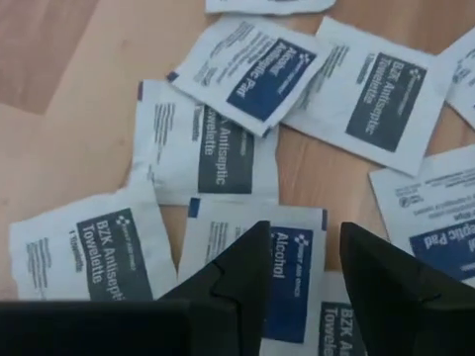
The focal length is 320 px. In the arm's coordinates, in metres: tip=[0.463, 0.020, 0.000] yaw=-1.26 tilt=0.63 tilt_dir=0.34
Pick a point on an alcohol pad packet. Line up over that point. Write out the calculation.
Alcohol pad packet: at (295, 259)
Going straight down, the gripper lands at: (305, 234)
Gap right in the image ≈ -0.004 m
Gap up in the image ≈ -0.009 m
Image right, in the arm's axes = (cos(yaw), sin(yaw)) = (cos(-1.26), sin(-1.26)) = (0.306, -0.952)
Image up, in the arm's axes = (-sin(yaw), cos(yaw)) = (0.952, 0.306)
Move = gap right × image right + gap up × image up = -0.004 × (0.306, -0.952) + (-0.009) × (0.952, 0.306) = (-0.010, 0.001) m
Goal = tip + move = (0.463, 0.020) + (-0.010, 0.001) = (0.453, 0.021) m
Distance to move = √((-0.010)² + 0.001²) = 0.010 m
Already lined up (within 0.02 m)? 0.010 < 0.02, so yes
